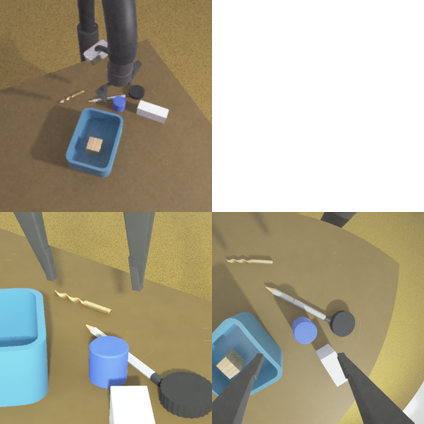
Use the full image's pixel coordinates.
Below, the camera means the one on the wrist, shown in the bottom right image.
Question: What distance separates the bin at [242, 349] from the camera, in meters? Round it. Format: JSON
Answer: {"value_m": 0.20}

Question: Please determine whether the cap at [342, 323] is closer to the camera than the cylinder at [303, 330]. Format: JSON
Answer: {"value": false}

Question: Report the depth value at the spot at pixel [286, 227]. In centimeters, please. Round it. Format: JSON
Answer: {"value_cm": 18}

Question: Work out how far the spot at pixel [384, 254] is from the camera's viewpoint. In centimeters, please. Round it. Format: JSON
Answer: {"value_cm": 25}

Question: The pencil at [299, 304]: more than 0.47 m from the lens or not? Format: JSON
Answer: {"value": false}

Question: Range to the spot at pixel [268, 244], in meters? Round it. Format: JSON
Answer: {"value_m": 0.18}

